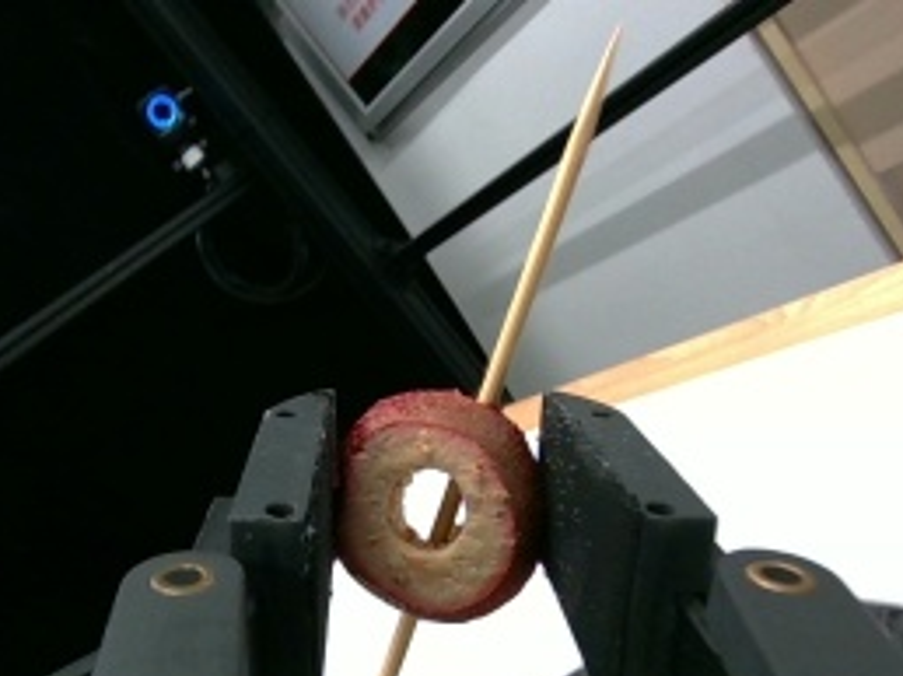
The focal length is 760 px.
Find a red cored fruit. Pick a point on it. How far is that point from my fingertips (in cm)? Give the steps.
Where the fingertips would meet: pixel (439, 463), depth ≈ 11.2 cm
Red cored fruit: pixel (425, 429), depth ≈ 10.1 cm
Forward = object depth - fingertip depth = 10.1 - 11.2 = -1.1 cm
Right of the fingertips ≈ -0.3 cm
Down from the fingertips ≈ -0.5 cm
Total distance = sqrt(forward^2 + right^2 + down^2) = sqrt((-1.1)^2 + (-0.3)^2 + (-0.5)^2) = 1.2 cm
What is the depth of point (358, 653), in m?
0.450
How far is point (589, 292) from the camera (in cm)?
158.1
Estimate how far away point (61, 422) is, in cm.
129.9
